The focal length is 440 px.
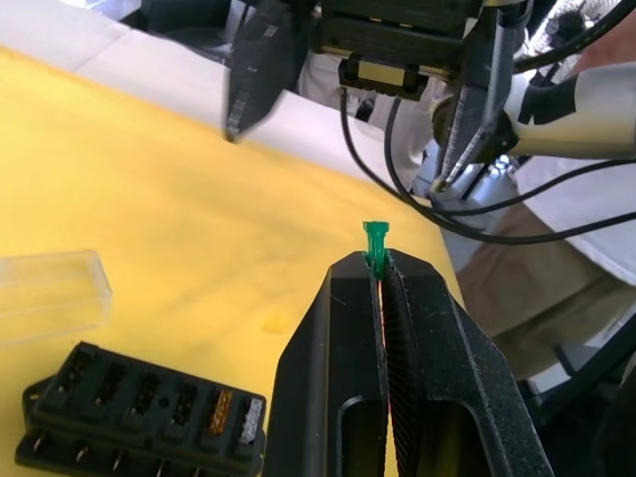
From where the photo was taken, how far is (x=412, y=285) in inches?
2.99

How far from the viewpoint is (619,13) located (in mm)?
162

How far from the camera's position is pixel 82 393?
0.18 m

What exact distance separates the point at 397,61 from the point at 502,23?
0.04m

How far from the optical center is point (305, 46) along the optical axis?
171 mm

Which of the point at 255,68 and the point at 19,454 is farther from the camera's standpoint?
the point at 19,454

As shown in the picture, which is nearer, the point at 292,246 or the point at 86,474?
the point at 86,474

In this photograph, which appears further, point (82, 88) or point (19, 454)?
point (82, 88)

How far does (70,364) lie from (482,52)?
20.0 centimetres

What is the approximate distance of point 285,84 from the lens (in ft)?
0.52

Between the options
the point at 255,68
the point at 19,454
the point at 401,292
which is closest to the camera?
the point at 401,292

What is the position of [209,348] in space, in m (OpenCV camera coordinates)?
(-0.062, 0.063, 0.252)

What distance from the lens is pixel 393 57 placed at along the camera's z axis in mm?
170

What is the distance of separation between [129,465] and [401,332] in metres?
0.16

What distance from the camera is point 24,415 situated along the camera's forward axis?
187mm

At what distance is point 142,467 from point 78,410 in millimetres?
35

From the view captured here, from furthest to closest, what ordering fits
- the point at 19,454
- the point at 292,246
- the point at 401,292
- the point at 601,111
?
the point at 292,246
the point at 601,111
the point at 19,454
the point at 401,292

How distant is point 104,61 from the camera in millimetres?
521

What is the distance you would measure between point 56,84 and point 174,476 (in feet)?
1.28

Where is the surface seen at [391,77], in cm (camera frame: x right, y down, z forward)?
(3.0, -6.7, 17.7)

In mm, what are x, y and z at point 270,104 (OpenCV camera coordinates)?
(-16, -45, 147)

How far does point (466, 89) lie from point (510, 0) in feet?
0.12

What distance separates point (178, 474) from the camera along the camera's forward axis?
7.20 inches
